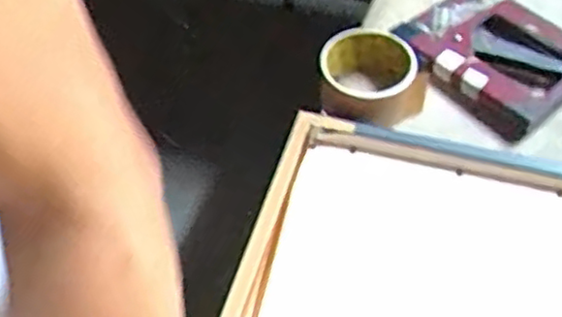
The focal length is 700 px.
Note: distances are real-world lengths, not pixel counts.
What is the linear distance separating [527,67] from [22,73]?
512 mm

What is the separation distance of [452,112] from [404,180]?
0.09 metres

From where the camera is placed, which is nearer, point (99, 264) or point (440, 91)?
point (99, 264)

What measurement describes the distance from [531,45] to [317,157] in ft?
0.73

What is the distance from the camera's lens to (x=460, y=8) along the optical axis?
2.257 ft

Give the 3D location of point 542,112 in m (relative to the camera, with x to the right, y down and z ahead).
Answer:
(0.233, -0.041, 0.621)

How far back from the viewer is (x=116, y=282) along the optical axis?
26.5cm

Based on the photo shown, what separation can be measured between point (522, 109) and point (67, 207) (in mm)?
471

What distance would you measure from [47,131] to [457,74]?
480mm

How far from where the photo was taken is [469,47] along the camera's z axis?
644 millimetres

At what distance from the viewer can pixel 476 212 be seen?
1.970 ft

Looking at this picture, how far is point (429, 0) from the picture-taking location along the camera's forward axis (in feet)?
2.43

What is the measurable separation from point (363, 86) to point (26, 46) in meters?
0.42

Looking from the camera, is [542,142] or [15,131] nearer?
[15,131]

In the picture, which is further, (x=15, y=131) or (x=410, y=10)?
(x=410, y=10)

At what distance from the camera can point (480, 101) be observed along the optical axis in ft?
2.04

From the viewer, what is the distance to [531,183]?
0.56 m

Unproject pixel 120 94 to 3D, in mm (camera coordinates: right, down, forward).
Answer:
(-63, -25, 276)

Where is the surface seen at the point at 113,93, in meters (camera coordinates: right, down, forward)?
(-0.064, -0.025, 0.271)

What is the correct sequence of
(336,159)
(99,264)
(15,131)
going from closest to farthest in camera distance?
(15,131) < (99,264) < (336,159)

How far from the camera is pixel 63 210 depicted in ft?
0.81

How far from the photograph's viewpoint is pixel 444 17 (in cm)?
68.4

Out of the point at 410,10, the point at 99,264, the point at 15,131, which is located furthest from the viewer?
the point at 410,10
